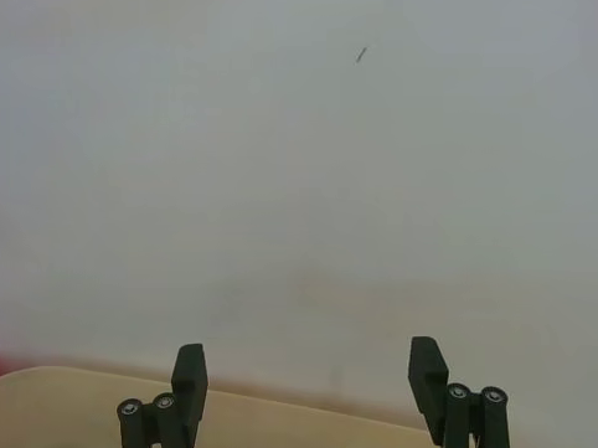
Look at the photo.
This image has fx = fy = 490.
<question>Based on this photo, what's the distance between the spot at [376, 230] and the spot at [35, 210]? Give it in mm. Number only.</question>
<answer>177</answer>
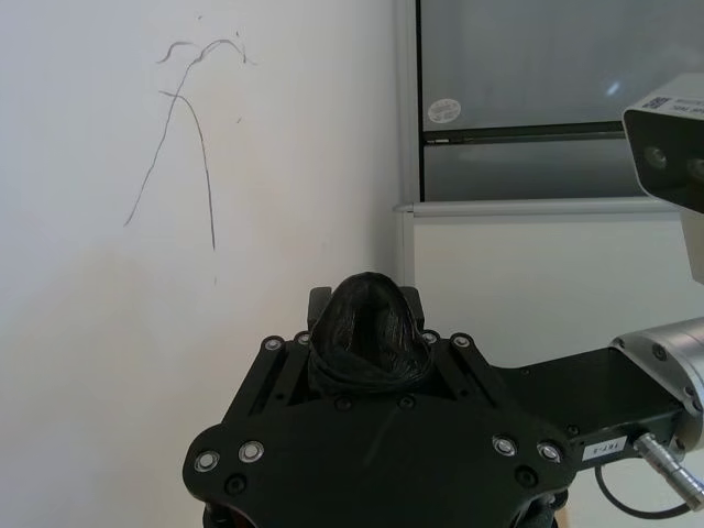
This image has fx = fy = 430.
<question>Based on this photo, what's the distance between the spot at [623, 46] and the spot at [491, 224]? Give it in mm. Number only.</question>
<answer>701</answer>
